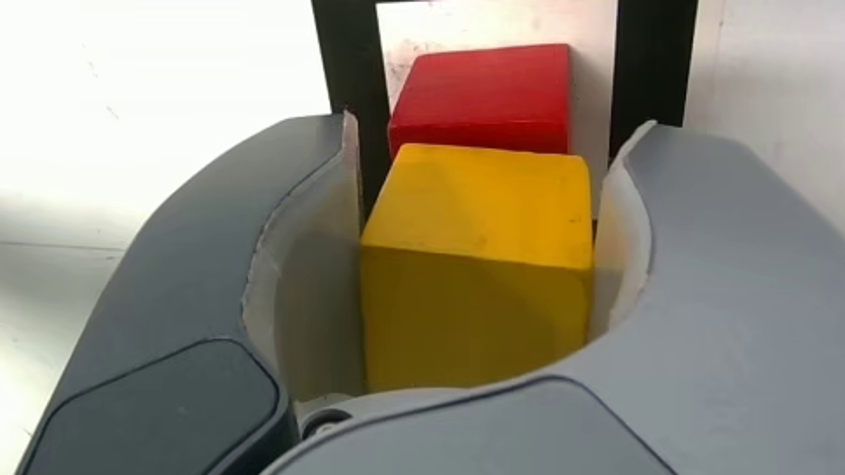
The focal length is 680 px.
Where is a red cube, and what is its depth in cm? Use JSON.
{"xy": [484, 98], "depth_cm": 16.1}
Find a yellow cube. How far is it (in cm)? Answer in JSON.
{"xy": [479, 262], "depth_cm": 11.5}
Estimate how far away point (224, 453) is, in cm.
6.5
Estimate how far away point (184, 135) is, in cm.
22.6
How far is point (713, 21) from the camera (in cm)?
16.5
